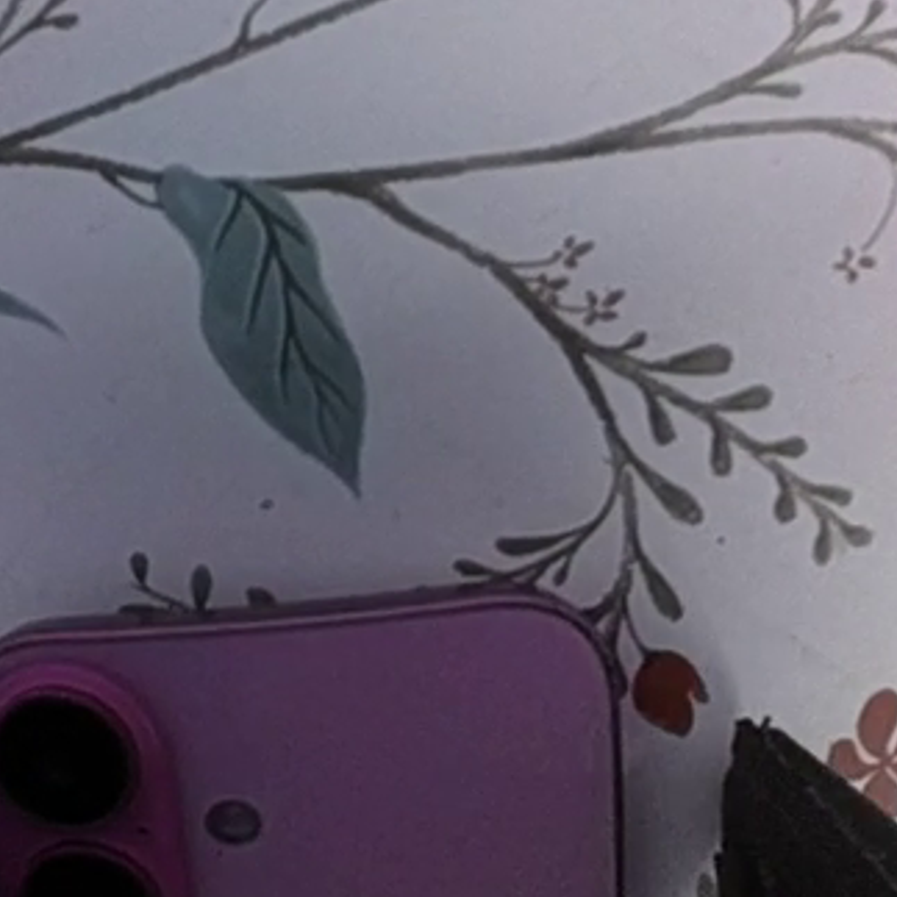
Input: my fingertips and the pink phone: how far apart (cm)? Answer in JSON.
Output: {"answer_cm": 0.4}
